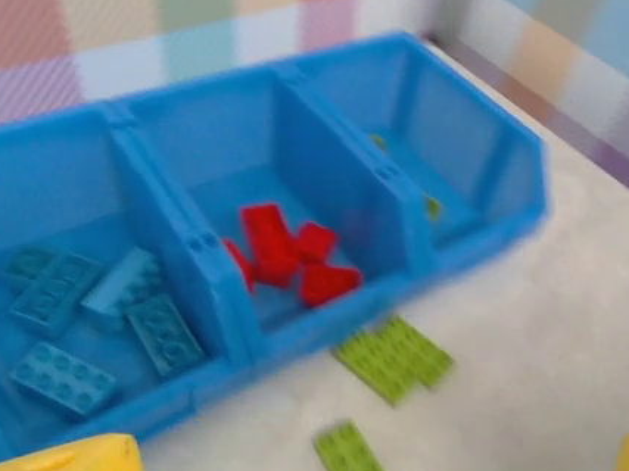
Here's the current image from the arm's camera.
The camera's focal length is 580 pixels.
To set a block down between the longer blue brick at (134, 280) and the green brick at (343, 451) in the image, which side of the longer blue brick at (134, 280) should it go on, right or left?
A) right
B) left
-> A) right
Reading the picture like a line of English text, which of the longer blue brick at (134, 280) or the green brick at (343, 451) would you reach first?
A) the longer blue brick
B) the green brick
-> A) the longer blue brick
